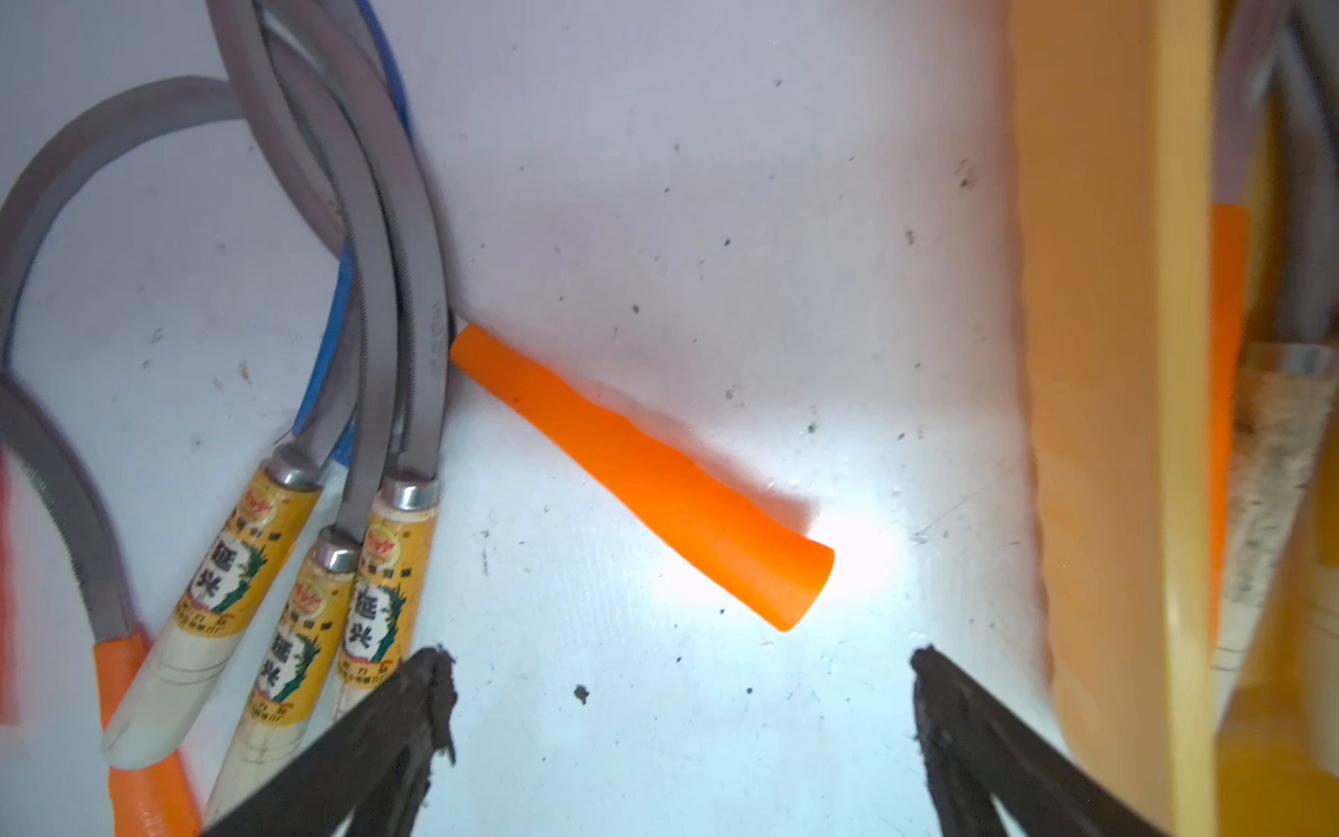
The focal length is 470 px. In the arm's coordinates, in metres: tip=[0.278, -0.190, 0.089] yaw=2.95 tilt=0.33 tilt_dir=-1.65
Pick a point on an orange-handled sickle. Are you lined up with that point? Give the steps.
Orange-handled sickle: pixel (764, 562)
Going straight down, the gripper lands at: (677, 545)
Error right in the image: about 0.028 m
Error up in the image: about -0.004 m
Image right, in the arm's axes = (cos(yaw), sin(yaw)) = (cos(2.95), sin(2.95)) = (-0.982, 0.190)
Image up, in the arm's axes = (-sin(yaw), cos(yaw)) = (-0.190, -0.982)
Move = error right * image right + error up * image up = 0.028 * (-0.982, 0.190) + (-0.004) * (-0.190, -0.982) = (-0.027, 0.009) m
Goal = tip + move = (0.278, -0.190) + (-0.027, 0.009) = (0.251, -0.181) m
Length of the move = sqrt((-0.027)^2 + 0.009^2) = 0.028 m
Lined up (within 0.02 m)? 0.028 >= 0.02, so no
